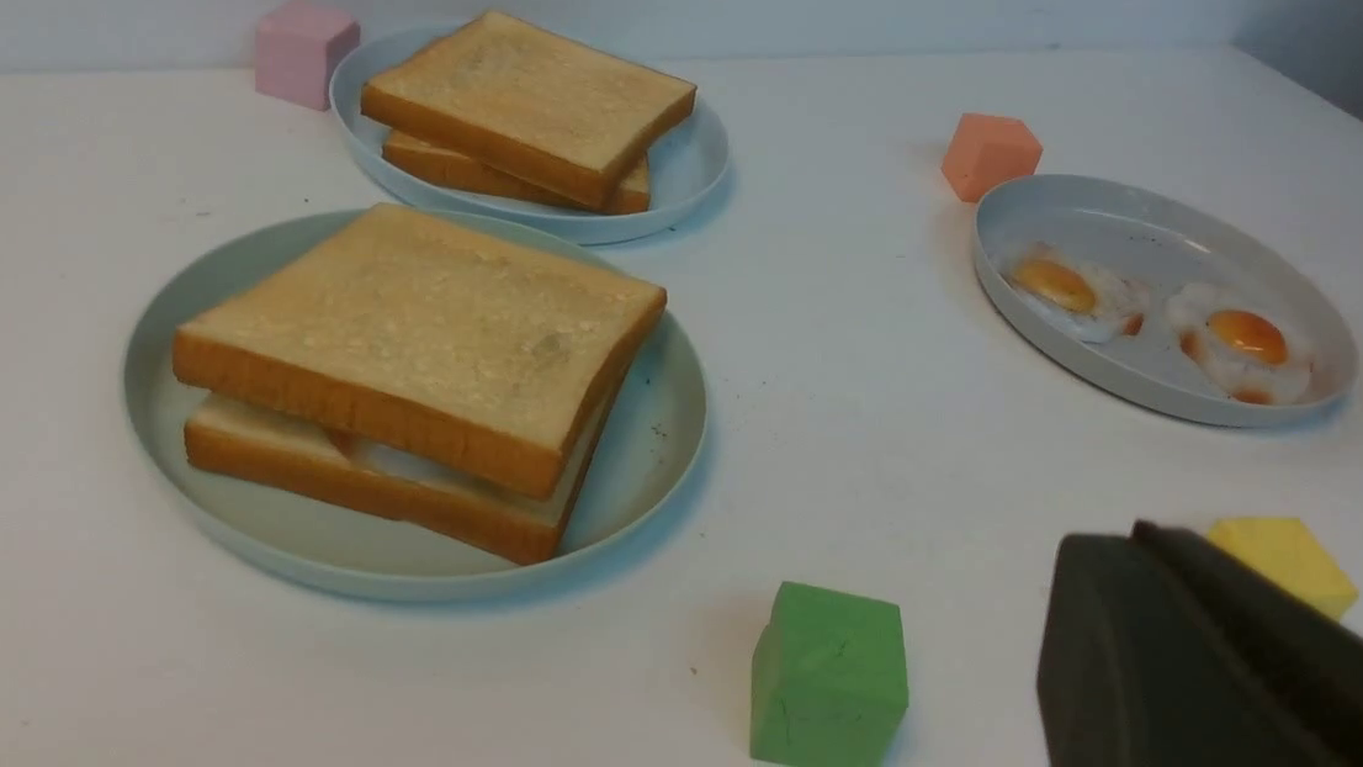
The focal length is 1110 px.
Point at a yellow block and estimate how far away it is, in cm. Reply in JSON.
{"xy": [1272, 543], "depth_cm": 37.4}
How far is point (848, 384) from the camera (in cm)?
46.5
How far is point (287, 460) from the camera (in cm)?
33.0
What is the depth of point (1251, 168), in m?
0.73
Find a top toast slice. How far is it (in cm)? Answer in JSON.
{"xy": [439, 339], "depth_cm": 34.3}
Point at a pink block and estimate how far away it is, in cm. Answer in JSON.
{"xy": [308, 35], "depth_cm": 50.8}
